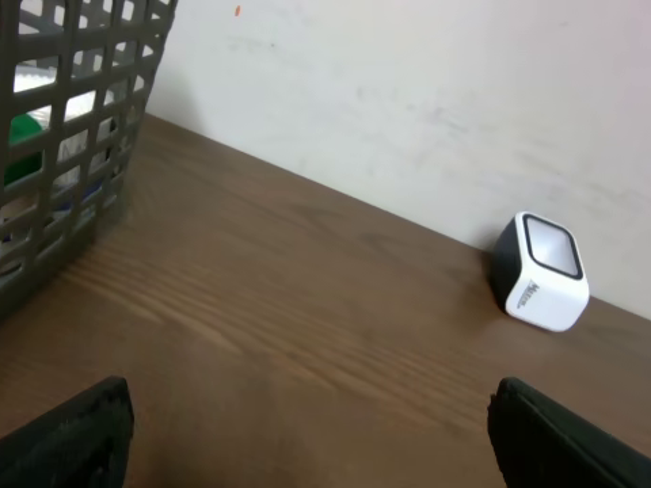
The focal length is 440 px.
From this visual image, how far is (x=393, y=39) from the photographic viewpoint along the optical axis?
522 mm

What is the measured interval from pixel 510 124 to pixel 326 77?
23.6cm

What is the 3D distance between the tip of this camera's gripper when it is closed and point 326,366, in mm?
251

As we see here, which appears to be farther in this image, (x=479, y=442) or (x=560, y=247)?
(x=560, y=247)

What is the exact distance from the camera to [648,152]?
54.9 cm

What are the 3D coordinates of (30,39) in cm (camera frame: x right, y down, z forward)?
(-11.7, -8.1, 17.0)

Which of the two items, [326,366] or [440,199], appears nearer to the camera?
[326,366]

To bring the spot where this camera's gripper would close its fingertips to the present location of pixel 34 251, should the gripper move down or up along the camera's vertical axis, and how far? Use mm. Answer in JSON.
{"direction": "up", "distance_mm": 29}

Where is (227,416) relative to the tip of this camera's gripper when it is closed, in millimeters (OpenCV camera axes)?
(-57, 74, 176)

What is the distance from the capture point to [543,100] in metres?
0.534

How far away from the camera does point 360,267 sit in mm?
477

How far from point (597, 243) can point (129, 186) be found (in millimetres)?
603

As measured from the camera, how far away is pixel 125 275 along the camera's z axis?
33.6cm

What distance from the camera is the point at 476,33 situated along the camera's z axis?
1.665 feet

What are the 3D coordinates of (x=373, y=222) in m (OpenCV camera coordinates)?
(0.062, -0.027, 0.578)

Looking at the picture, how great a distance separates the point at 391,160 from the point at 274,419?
40.1cm

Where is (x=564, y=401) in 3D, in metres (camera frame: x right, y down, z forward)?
(0.225, 0.149, 0.418)

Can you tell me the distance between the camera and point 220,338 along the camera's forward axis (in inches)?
12.65

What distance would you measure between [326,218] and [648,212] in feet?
1.395

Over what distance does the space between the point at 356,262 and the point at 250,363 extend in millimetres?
201

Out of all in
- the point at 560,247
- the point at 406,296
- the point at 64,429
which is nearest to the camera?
the point at 64,429

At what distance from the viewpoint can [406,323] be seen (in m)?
0.426

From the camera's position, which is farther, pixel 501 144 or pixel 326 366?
pixel 501 144

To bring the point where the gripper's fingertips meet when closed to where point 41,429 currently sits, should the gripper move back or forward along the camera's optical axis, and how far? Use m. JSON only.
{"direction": "back", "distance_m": 0.028}

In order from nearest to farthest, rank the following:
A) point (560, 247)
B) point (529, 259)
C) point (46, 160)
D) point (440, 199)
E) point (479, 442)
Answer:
point (46, 160) → point (479, 442) → point (529, 259) → point (560, 247) → point (440, 199)

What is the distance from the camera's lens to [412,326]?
426mm

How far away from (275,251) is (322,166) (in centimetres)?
20.8
